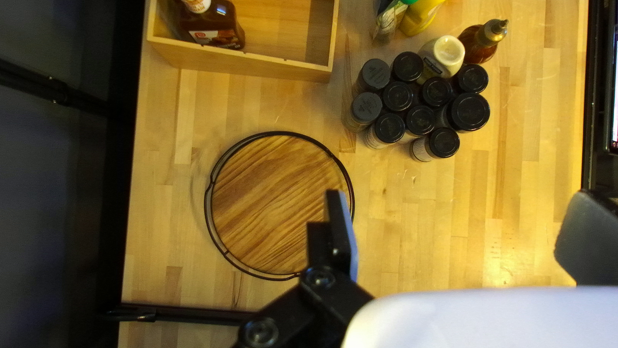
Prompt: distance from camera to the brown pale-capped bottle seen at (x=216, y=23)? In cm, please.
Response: ~54.1 cm

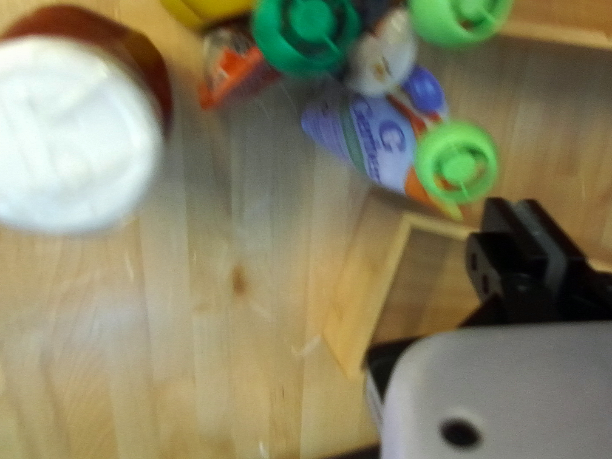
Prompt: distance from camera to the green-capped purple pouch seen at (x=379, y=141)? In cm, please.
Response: ~21.6 cm

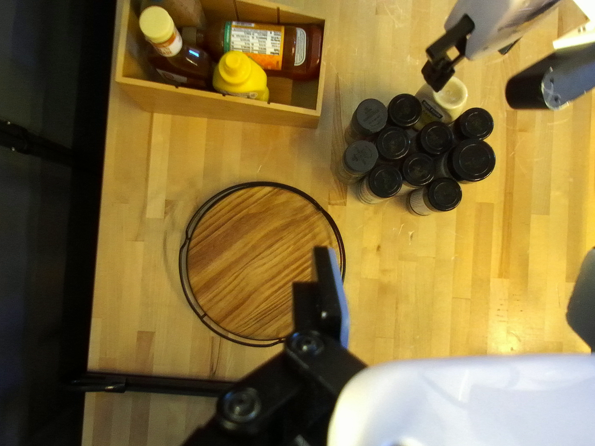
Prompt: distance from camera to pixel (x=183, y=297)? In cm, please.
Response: ~66.3 cm

